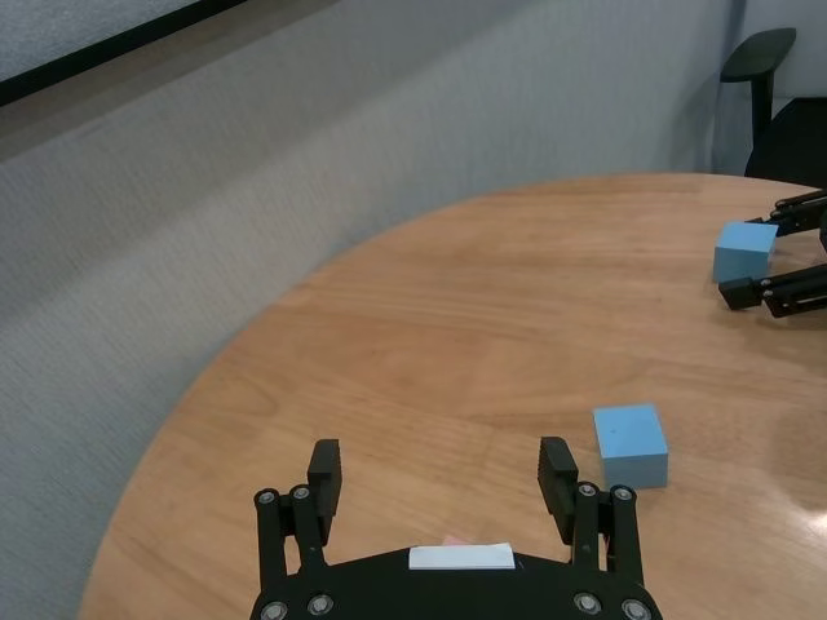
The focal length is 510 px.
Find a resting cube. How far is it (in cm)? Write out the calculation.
Position in the image: (629, 435)
Opposite edges: (600, 450), (666, 444)
Span in the image = √((666 − 600)² + (450 − 444)²) = 66 px
True span ≈ 3.0 cm
Depth = focal length × true span / span in the image = 510 × 3.0 / 66 = 23.2 cm
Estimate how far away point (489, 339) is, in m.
0.373
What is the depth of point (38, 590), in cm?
42.4
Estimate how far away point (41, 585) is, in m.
0.425
